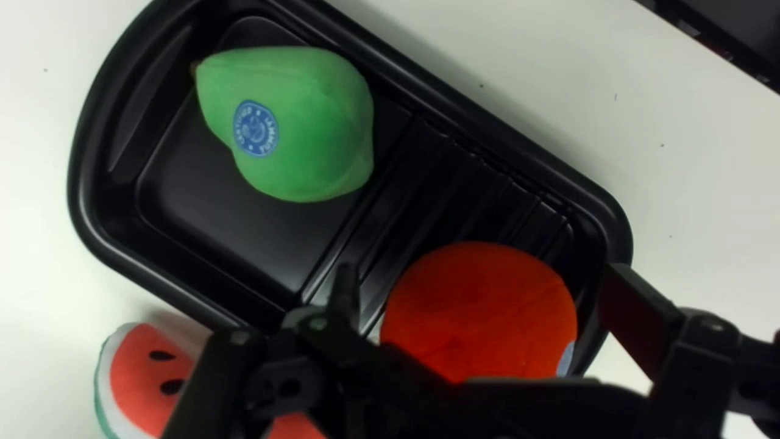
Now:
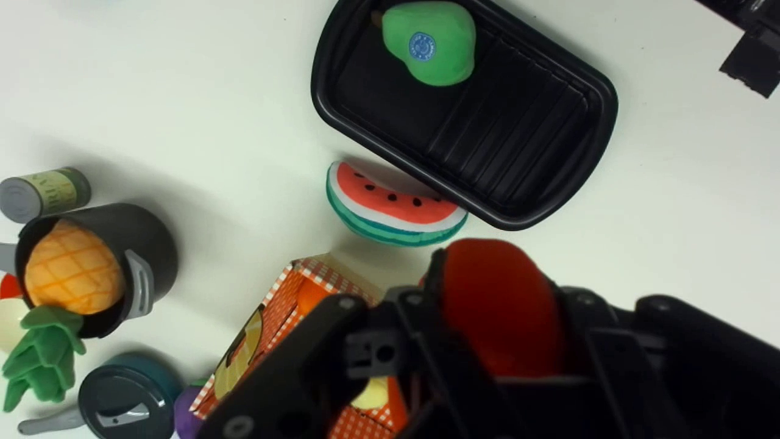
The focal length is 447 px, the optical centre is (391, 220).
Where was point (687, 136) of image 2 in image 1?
[740, 289]
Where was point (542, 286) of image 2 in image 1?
on the gripper
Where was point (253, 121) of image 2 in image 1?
out of view
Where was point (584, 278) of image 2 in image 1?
out of view
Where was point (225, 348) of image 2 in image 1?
out of view
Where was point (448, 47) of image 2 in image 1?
[304, 133]
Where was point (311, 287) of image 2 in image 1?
out of view
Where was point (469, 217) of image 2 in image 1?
hidden
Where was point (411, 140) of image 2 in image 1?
[270, 286]
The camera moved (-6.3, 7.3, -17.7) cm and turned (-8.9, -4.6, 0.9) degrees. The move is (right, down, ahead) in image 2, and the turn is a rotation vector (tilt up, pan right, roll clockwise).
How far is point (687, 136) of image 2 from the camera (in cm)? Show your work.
Same point in image 1: (740, 289)
Lens distortion: small
Without the rotation = (740, 289) rotated by (8.9, 4.6, -0.9) degrees = (798, 215)
Disparity in x = 798 − 687 = 111 px
Pixels from centre = 798 − 391 = 407 px
Depth = (focal length × move right − pixels from centre × move ahead) / disparity = (447 × (-6.3) − 407 × (-17.7)) / 111 = (-2816.1 − (-7203.9)) / 111 = 4387.8 / 111 = 39.5 cm
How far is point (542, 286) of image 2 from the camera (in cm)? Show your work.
Same point in image 1: it moves with the camera, so can't triangulate
Estimated depth ≈ 13.5 cm
